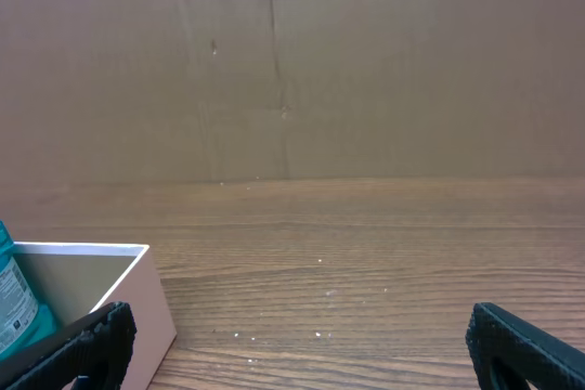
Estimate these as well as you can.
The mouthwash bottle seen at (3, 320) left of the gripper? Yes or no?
yes
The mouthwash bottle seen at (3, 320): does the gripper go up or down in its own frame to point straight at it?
down
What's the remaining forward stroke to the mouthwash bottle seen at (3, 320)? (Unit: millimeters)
about 138 millimeters
